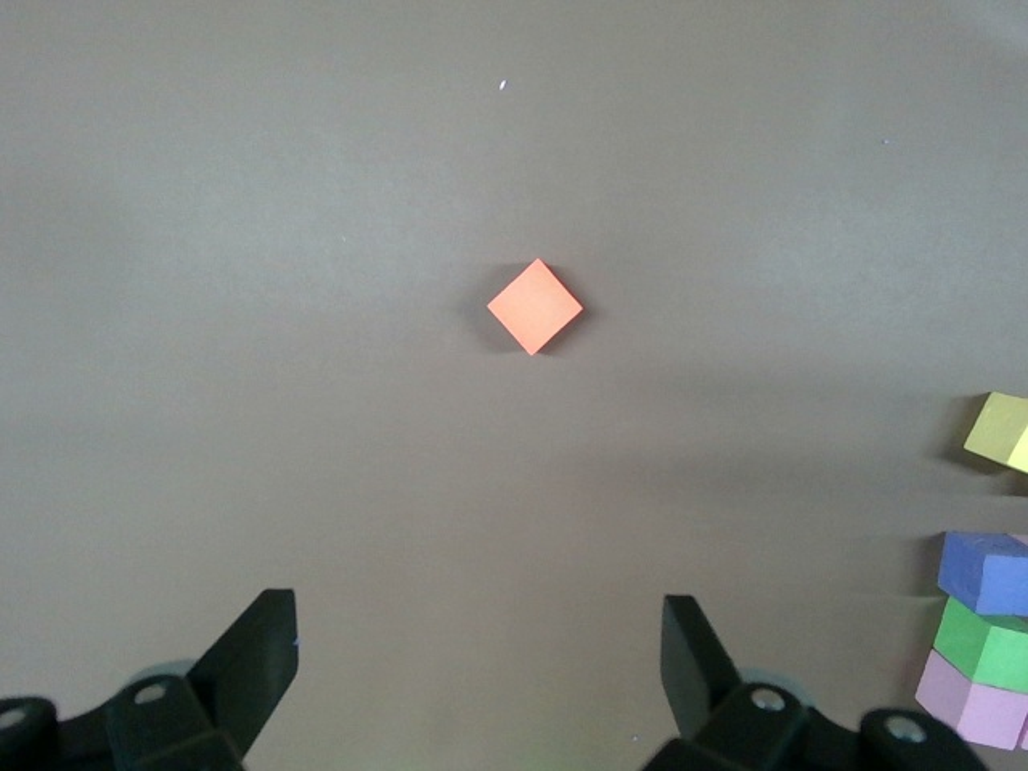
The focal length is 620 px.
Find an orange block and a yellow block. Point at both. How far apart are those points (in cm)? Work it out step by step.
Orange block: pixel (534, 305), depth: about 54.9 cm
Yellow block: pixel (998, 437), depth: about 58.1 cm
Difference across the image: about 45.4 cm
Depth difference = 58.1 - 54.9 = 3.2 cm
Total distance = sqrt(difference across the image^2 + depth difference^2) = sqrt(45.4^2 + 3.2^2) = 45.5 cm
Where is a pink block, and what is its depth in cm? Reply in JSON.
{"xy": [987, 715], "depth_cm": 60.4}
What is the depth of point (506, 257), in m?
0.600
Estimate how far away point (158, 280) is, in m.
0.611
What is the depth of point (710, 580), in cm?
64.7
